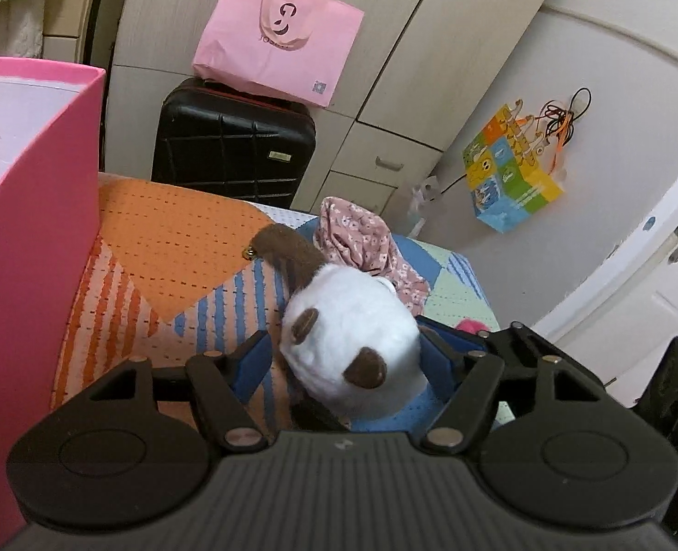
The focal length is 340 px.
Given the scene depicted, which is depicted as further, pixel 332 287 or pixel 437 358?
pixel 332 287

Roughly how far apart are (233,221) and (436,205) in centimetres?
97.2

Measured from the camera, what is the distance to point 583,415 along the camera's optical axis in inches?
2.25

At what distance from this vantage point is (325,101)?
68.4 centimetres

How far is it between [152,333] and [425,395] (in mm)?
177

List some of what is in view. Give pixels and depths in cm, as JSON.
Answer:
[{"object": "patchwork bedspread", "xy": [176, 249], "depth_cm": 21.1}, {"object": "suitcase", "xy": [234, 143], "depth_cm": 65.7}]

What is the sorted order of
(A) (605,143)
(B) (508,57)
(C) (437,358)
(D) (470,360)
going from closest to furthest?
1. (D) (470,360)
2. (C) (437,358)
3. (A) (605,143)
4. (B) (508,57)

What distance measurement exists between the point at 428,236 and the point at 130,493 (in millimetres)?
1158

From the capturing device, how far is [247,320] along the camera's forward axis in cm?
20.4

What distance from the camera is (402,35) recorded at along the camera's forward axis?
0.730 m

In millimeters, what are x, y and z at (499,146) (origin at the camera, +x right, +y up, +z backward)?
(390, 307, -727)

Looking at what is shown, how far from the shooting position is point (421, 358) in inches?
5.74

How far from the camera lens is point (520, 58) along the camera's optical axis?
79.8 cm

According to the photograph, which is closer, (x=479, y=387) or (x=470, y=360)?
(x=479, y=387)

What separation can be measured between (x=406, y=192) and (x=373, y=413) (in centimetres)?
104.7

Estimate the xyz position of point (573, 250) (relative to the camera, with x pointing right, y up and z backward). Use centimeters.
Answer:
(50.4, 4.7, -61.7)

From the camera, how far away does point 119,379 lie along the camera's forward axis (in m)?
0.077

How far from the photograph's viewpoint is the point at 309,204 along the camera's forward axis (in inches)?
45.42
